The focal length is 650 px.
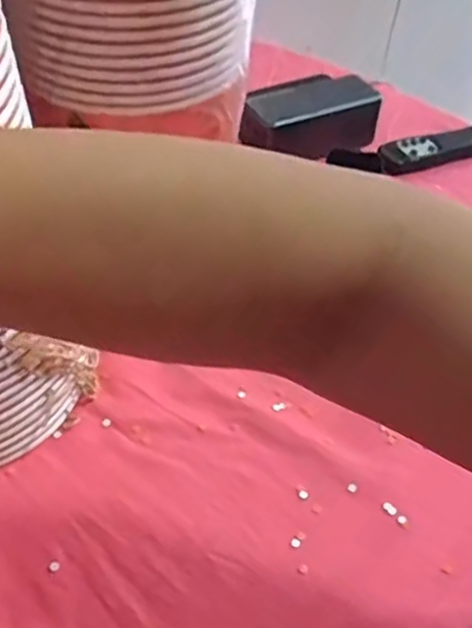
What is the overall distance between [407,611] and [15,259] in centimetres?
28.0

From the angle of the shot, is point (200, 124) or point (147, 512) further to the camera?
point (200, 124)

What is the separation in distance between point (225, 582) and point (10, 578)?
120 mm

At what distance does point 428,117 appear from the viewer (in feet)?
2.390

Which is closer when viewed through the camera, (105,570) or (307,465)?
(105,570)

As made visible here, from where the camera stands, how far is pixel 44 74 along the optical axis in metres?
0.435

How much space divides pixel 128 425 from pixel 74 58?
234 millimetres

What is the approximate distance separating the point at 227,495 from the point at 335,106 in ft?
1.371

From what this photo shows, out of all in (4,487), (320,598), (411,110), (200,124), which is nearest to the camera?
(320,598)

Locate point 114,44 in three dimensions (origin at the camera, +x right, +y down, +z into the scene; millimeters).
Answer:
(-76, -165, 423)

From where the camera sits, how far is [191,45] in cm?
43.3

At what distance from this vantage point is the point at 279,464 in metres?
0.408

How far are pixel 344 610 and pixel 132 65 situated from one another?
355mm

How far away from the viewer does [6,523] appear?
36.8 centimetres

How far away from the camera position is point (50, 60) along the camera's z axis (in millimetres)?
429

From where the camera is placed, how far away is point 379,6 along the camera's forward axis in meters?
1.111

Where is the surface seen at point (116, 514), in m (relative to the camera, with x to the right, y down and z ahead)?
(-0.072, 0.121, 0.376)

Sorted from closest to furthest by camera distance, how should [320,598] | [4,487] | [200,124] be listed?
1. [320,598]
2. [4,487]
3. [200,124]

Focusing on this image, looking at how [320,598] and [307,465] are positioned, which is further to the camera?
[307,465]

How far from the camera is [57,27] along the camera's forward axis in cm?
41.4

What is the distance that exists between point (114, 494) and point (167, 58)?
278 millimetres

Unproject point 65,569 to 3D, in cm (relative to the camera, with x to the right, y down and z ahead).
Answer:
(-9.7, 14.5, 35.0)

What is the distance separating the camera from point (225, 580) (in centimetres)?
35.2
